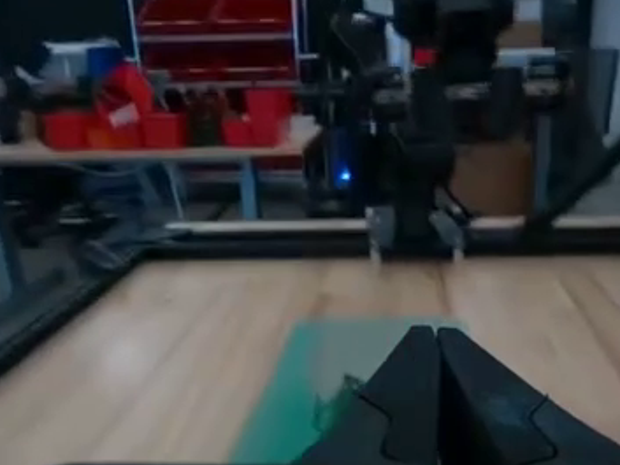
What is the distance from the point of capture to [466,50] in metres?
0.519

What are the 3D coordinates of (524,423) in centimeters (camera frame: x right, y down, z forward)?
(2.6, 2.3, 6.4)

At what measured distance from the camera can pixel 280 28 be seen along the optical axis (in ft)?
14.909

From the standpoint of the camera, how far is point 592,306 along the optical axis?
564 millimetres

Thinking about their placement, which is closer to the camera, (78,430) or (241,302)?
(78,430)

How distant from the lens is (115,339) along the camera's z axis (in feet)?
1.907

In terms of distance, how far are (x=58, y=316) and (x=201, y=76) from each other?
4081 millimetres

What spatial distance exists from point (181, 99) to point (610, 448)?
2477 millimetres

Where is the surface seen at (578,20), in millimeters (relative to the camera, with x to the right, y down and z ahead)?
(1962, -1557, 3977)

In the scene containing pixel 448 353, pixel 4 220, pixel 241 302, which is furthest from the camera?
pixel 4 220

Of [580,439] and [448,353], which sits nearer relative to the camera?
[580,439]

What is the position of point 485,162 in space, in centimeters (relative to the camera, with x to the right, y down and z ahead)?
(68.3, -27.3, 214.6)

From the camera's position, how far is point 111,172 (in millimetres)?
3716

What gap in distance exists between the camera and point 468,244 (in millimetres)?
734

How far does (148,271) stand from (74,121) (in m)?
1.888

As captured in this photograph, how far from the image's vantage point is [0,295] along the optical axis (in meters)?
3.187

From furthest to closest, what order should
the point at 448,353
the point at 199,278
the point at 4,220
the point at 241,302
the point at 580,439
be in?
the point at 4,220, the point at 199,278, the point at 241,302, the point at 448,353, the point at 580,439

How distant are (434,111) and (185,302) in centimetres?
34.4

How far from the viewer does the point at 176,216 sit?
12.280 feet

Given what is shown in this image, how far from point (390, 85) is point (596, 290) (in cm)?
32.5

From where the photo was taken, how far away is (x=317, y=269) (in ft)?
2.387

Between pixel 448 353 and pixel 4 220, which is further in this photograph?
pixel 4 220

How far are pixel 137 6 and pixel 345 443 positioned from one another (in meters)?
5.178
